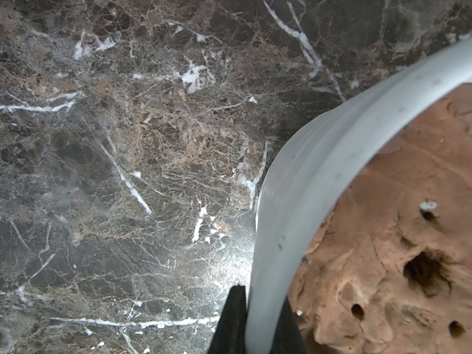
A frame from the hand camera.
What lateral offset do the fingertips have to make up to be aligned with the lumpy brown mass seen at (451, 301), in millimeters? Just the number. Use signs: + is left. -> -86
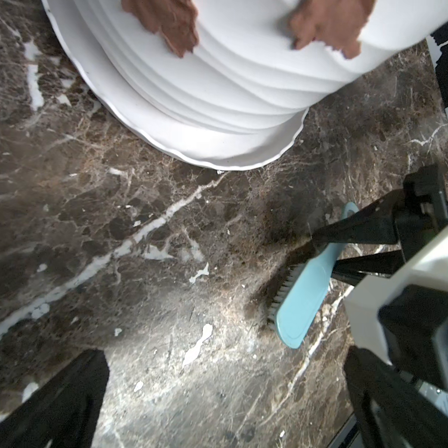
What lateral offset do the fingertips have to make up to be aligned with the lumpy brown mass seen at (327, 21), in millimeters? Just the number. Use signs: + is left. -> -36
